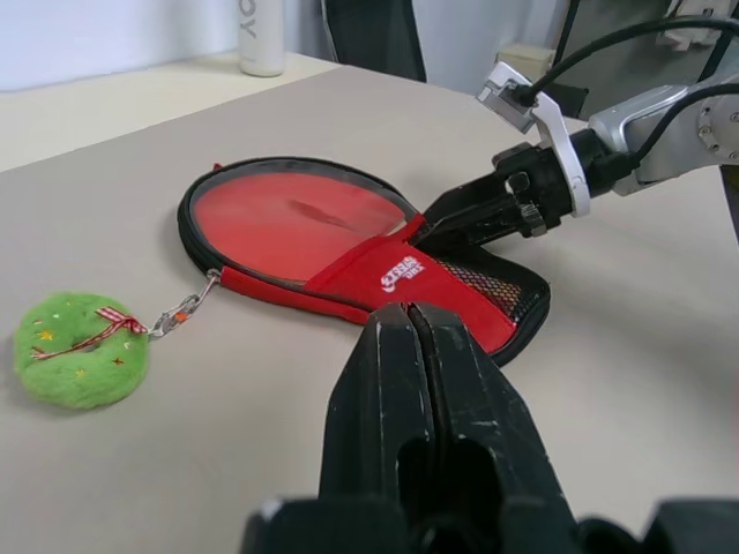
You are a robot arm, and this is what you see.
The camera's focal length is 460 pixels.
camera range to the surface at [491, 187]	0.308 meters.
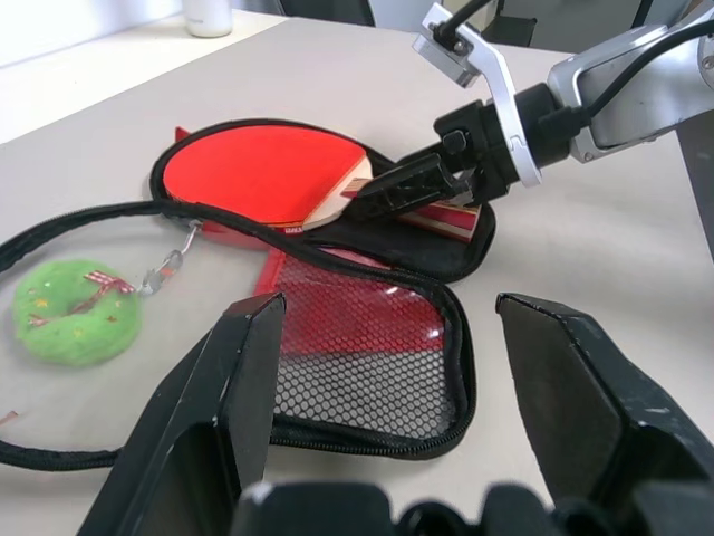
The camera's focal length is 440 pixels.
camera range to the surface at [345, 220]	0.313 meters.
